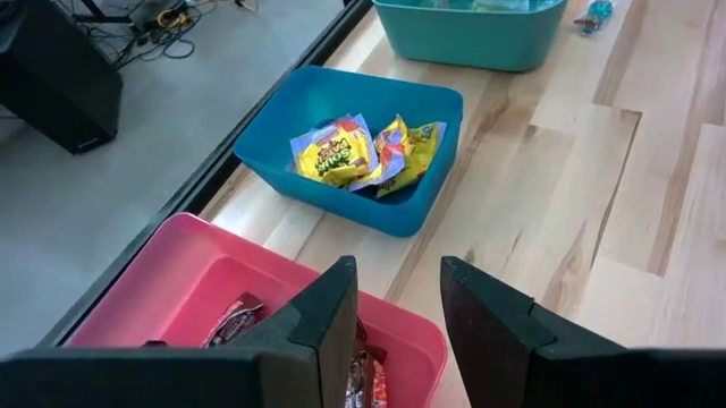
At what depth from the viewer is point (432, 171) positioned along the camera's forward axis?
0.932 ft

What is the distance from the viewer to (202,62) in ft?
7.225

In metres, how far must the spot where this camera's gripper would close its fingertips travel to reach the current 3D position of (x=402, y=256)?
0.208

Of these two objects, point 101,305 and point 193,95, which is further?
point 193,95

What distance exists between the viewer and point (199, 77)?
2.127 m

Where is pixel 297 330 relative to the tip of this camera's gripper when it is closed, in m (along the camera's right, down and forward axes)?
(-0.022, 0.002, -0.046)

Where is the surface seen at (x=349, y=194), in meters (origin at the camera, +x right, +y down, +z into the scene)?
(-0.012, -0.010, 0.277)

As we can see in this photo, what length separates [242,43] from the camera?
2207 millimetres

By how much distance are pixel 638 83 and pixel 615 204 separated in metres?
0.143

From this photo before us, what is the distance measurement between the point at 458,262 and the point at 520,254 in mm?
215

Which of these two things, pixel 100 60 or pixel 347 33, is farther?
pixel 100 60

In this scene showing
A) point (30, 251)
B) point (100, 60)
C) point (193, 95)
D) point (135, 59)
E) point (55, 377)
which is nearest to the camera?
point (55, 377)

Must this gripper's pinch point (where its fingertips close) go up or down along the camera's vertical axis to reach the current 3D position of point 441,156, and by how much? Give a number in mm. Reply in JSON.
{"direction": "up", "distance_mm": 60}

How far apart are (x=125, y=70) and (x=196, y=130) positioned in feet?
3.323

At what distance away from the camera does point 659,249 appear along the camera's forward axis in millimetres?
268

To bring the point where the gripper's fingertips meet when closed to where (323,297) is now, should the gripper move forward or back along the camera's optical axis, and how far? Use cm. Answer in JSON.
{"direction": "back", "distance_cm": 3.2}

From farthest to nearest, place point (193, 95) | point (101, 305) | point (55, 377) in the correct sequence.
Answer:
point (193, 95) → point (101, 305) → point (55, 377)

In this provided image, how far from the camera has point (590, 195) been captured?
11.91 inches

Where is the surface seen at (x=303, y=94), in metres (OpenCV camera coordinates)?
(-0.067, -0.120, 0.391)

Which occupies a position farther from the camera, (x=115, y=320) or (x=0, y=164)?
(x=0, y=164)

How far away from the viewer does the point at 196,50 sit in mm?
2299

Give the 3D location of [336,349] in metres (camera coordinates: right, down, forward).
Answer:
(-0.006, 0.028, 0.073)

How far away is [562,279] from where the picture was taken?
0.898 ft

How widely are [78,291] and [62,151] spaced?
102.8 cm

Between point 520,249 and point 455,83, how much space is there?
0.682ft

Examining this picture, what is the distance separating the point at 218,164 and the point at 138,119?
6.691 feet

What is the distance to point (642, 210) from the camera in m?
0.286
